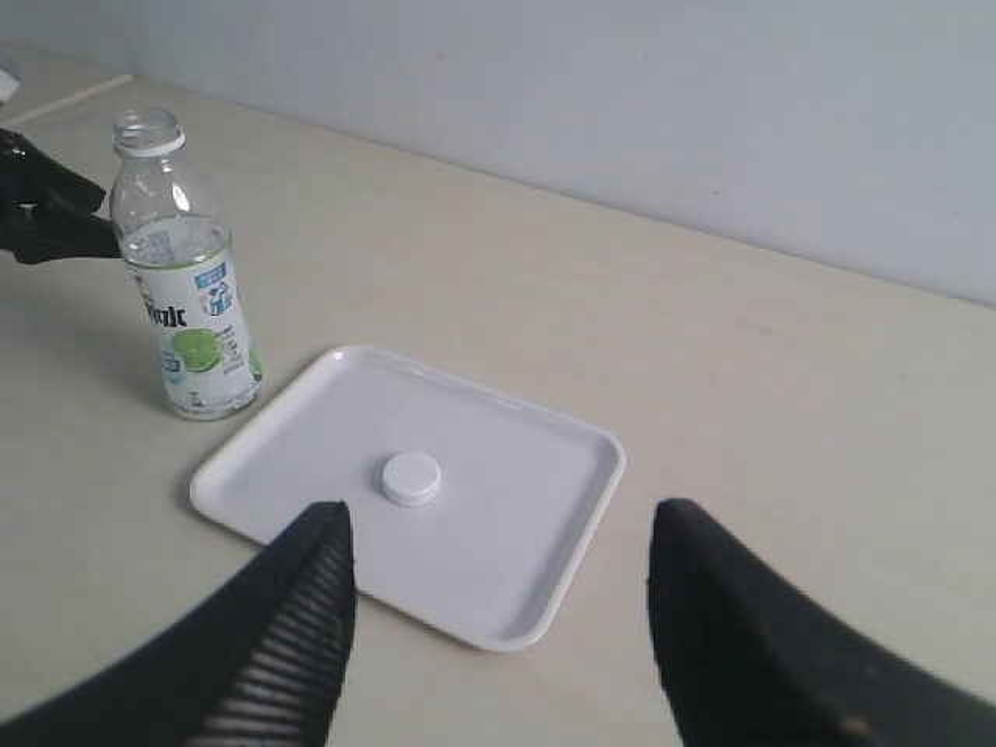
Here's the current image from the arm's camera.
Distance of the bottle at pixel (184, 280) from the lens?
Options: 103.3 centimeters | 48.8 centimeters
48.8 centimeters
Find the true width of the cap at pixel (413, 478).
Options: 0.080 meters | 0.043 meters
0.043 meters
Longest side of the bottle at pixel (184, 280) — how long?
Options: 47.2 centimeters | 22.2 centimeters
22.2 centimeters
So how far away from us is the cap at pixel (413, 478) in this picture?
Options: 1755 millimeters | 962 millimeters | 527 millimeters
527 millimeters
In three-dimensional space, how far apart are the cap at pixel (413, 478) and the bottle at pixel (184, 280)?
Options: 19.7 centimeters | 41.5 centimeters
19.7 centimeters
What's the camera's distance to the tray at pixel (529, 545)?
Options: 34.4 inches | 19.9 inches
19.9 inches
